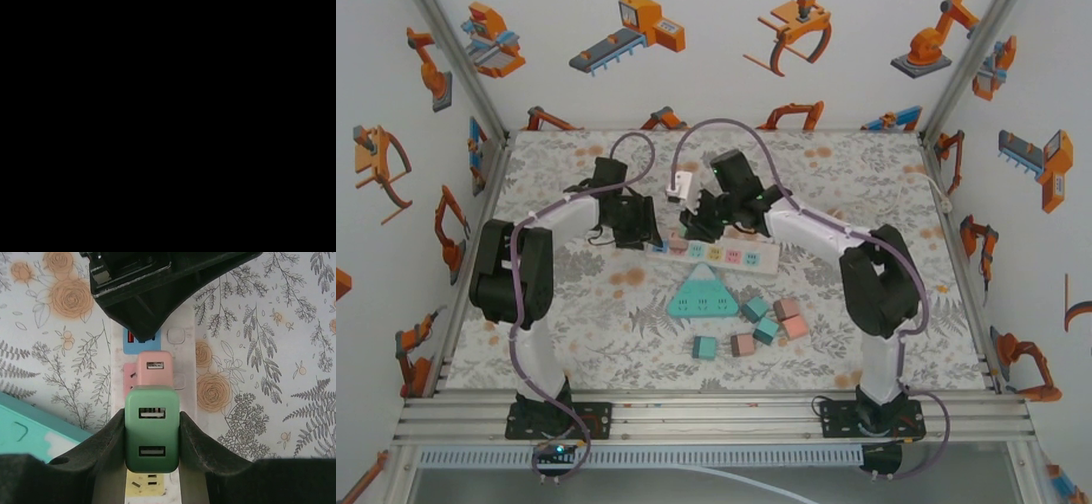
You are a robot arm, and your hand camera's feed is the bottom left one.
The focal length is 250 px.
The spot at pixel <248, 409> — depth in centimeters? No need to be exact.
27 centimeters
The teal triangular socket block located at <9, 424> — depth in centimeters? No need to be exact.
20 centimeters
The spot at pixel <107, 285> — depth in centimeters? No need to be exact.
15 centimeters
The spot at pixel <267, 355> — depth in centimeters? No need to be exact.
27 centimeters
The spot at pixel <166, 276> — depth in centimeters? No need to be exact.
14 centimeters
